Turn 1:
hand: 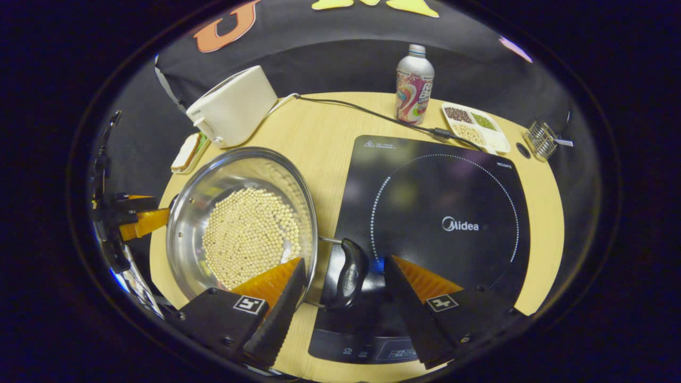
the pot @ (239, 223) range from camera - 220mm
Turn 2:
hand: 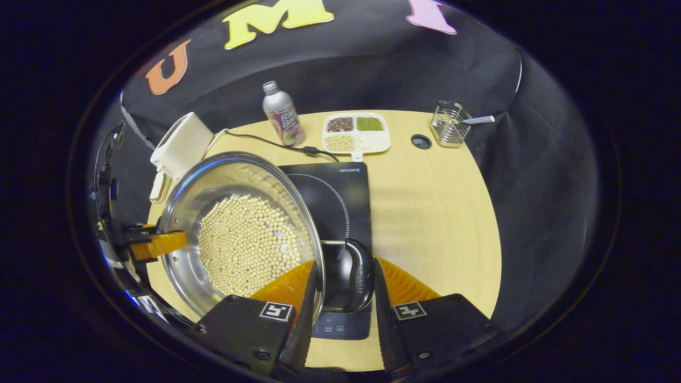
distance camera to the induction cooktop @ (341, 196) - 274mm
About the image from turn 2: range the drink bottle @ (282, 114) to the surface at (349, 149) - 170mm
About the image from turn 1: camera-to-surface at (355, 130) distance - 319mm
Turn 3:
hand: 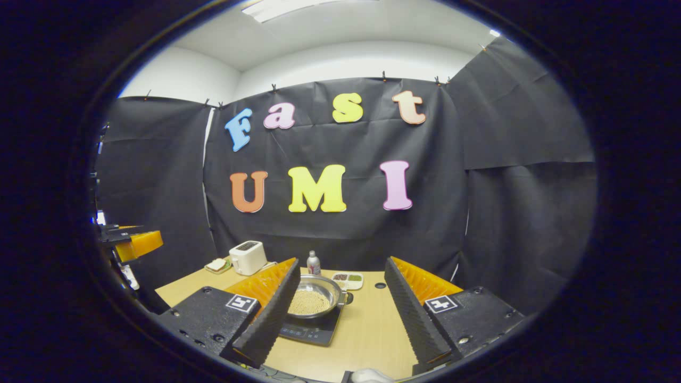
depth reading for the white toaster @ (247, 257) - 774mm
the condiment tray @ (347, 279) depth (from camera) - 770mm
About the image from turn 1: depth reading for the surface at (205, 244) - 205mm
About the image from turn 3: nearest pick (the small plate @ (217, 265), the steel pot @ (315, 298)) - The steel pot
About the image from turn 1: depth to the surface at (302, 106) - 398mm
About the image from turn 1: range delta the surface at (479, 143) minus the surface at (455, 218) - 83mm
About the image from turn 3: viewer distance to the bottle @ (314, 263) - 755mm
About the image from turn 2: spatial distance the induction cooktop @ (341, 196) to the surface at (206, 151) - 554mm
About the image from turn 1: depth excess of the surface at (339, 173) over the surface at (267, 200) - 42mm
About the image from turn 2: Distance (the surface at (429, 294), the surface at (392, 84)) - 612mm
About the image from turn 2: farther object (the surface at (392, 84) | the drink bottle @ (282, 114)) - The surface at (392, 84)
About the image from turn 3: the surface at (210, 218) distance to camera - 1123mm
